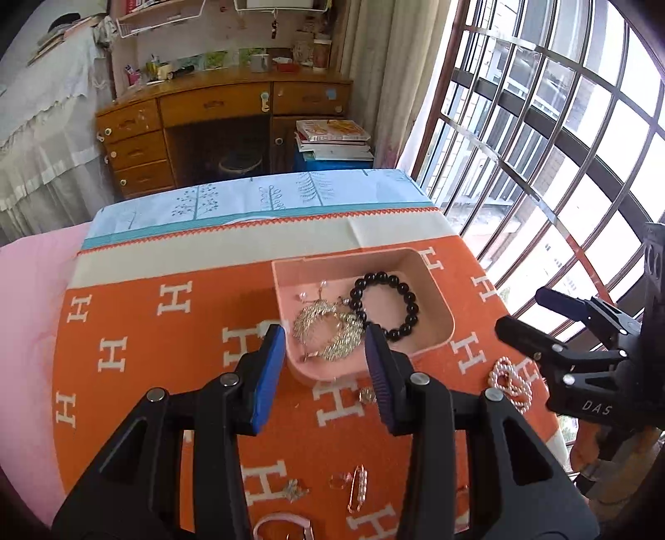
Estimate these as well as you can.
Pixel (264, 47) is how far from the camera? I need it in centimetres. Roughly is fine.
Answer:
about 106 centimetres
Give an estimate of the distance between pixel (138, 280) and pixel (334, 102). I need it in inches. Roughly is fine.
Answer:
about 41 inches
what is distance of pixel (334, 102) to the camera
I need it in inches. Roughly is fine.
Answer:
about 38 inches
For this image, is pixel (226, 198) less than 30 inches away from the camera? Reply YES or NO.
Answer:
YES
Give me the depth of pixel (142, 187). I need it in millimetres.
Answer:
about 1007 millimetres
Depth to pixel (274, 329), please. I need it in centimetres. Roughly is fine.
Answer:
about 11 centimetres
